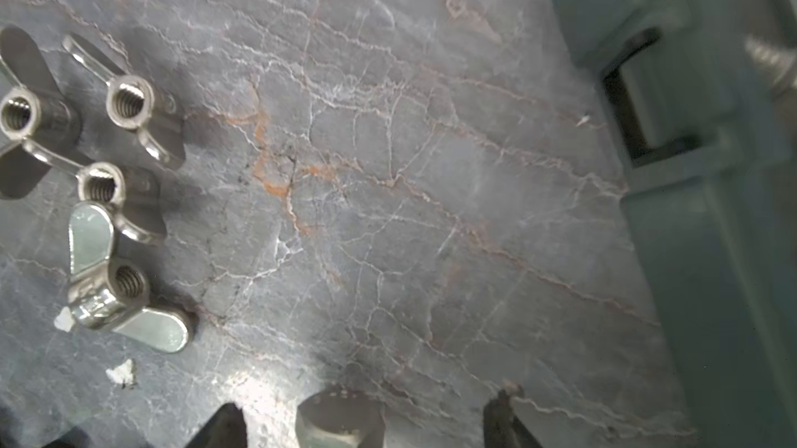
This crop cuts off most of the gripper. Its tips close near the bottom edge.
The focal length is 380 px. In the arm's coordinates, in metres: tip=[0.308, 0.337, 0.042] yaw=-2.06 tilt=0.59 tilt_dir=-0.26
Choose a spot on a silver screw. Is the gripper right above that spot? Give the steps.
Silver screw: pixel (340, 445)
Where the gripper would land: (358, 422)
Offset right in the picture: about -0.004 m
Offset up in the picture: about -0.005 m
Picture right, in the arm's axes = (cos(yaw), sin(yaw)) = (cos(-2.06), sin(-2.06)) = (-0.470, -0.883)
Picture up, in the arm's axes = (-sin(yaw), cos(yaw)) = (0.883, -0.470)
Move = offset right * picture right + offset up * picture up = -0.004 * (-0.470, -0.883) + (-0.005) * (0.883, -0.470) = (-0.003, 0.006) m
Target = tip + move = (0.308, 0.337) + (-0.003, 0.006) = (0.305, 0.343) m
Length of the move = sqrt((-0.003)^2 + 0.006^2) = 0.007 m
Lined up (within 0.02 m)? 0.007 < 0.02, so yes
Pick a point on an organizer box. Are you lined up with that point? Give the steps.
Organizer box: pixel (736, 267)
Where the gripper would land: (358, 422)
Offset right in the picture: about 0.083 m
Offset up in the picture: about 0.038 m
Picture right, in the arm's axes = (cos(yaw), sin(yaw)) = (cos(-2.06), sin(-2.06)) = (-0.470, -0.883)
Picture up, in the arm's axes = (-sin(yaw), cos(yaw)) = (0.883, -0.470)
Move = offset right * picture right + offset up * picture up = 0.083 * (-0.470, -0.883) + 0.038 * (0.883, -0.470) = (-0.005, -0.091) m
Target = tip + move = (0.308, 0.337) + (-0.005, -0.091) = (0.303, 0.246) m
Length of the move = sqrt((-0.005)^2 + (-0.091)^2) = 0.091 m
Lined up (within 0.02 m)? 0.091 >= 0.02, so no
